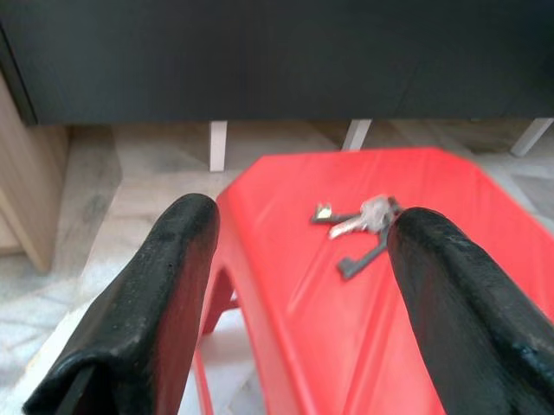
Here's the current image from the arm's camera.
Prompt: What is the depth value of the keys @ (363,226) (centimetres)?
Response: 27.1 centimetres.

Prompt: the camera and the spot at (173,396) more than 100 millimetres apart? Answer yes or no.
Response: No.

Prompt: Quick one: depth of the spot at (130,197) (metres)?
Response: 0.854 metres.

